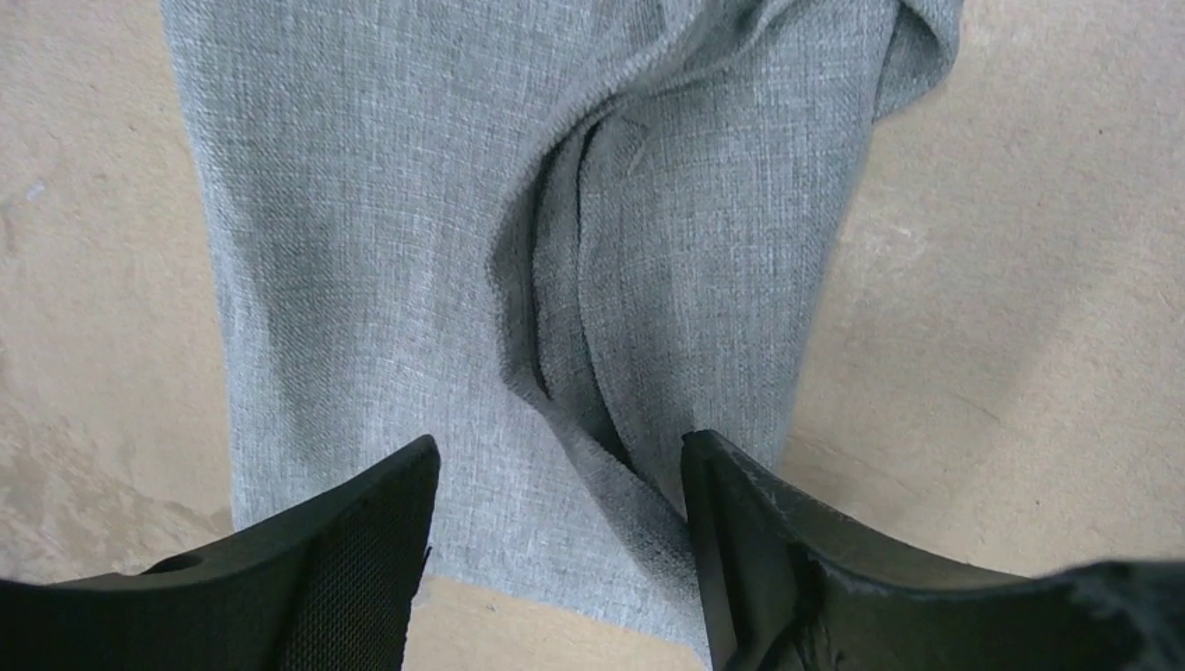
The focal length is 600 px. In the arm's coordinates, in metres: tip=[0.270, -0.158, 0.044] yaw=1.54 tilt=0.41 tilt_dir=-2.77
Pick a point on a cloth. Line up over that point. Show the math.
Cloth: pixel (528, 182)
Spot straight below the gripper: (590, 385)
Gap right in the image ~ -0.015 m
Gap up in the image ~ 0.058 m
Image right, in the arm's axes = (cos(yaw), sin(yaw)) = (cos(1.54), sin(1.54)) = (0.031, 1.000)
Image up, in the arm's axes = (-sin(yaw), cos(yaw)) = (-1.000, 0.031)
Move = gap right * image right + gap up * image up = -0.015 * (0.031, 1.000) + 0.058 * (-1.000, 0.031) = (-0.058, -0.013) m
New position = tip + move = (0.270, -0.158) + (-0.058, -0.013) = (0.212, -0.171) m
Distance to move = sqrt((-0.058)**2 + (-0.013)**2) = 0.059 m
Lined up before moving (within 0.02 m)? 0.059 >= 0.02, so no
